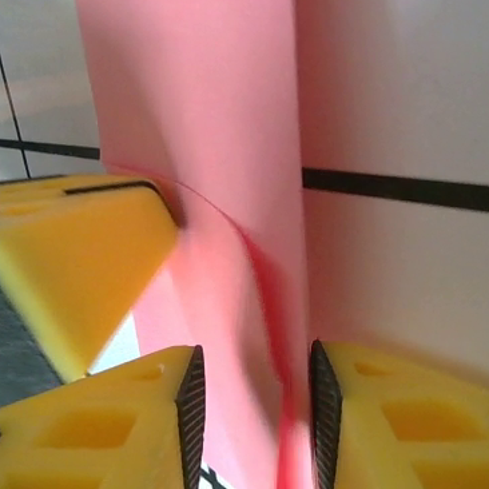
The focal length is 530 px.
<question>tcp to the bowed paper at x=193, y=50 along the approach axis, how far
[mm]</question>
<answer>Along where the gripper points, the separation between its tips and the bowed paper at x=193, y=50 is 38mm.</answer>
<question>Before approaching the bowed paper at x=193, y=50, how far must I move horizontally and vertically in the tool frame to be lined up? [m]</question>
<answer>To center the bowed paper at x=193, y=50 on the tool axis, the gripper moves 0.013m to the left and 0.048m up.</answer>
